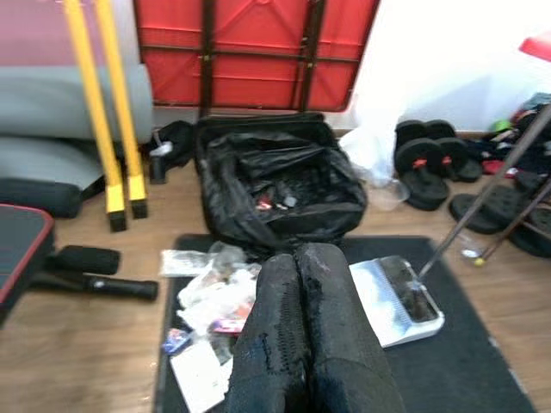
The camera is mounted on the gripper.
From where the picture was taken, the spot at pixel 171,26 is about 45.7 in away.
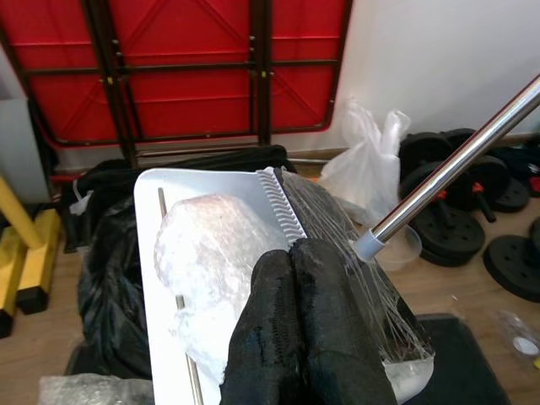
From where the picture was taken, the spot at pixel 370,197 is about 40.4 in away.
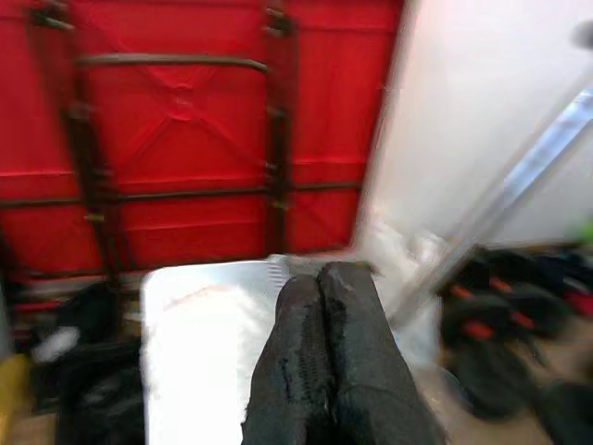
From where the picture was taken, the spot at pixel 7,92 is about 24.9 in away.
